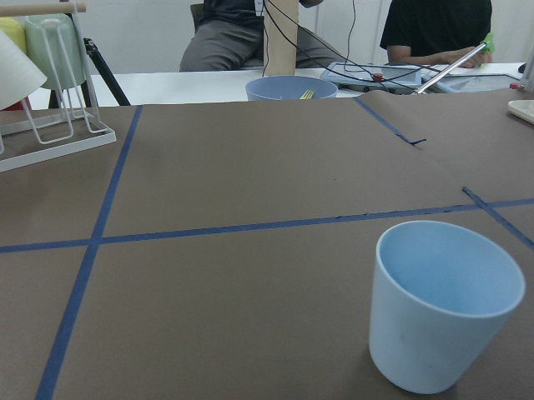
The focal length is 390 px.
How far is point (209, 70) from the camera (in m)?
1.359
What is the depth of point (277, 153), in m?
0.525
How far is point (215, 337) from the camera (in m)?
0.269
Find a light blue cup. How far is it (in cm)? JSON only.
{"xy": [447, 287], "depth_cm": 25.2}
